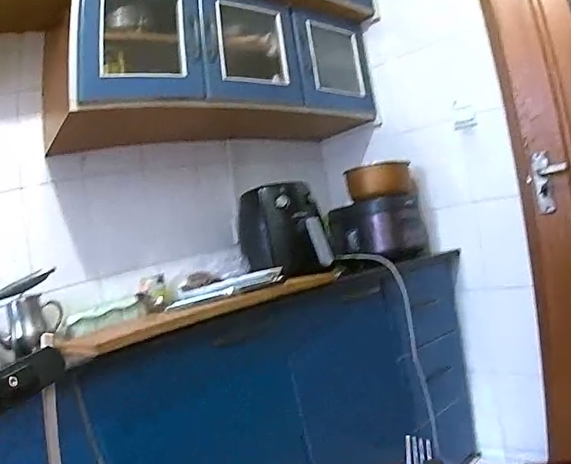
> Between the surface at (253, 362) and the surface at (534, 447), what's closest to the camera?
surface at (253, 362)
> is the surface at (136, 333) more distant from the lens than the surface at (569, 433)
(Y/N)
N
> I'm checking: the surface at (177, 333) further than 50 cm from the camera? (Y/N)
Y
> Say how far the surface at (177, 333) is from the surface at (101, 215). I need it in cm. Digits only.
62
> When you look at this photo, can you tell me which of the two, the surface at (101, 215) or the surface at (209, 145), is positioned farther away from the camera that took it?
surface at (209, 145)
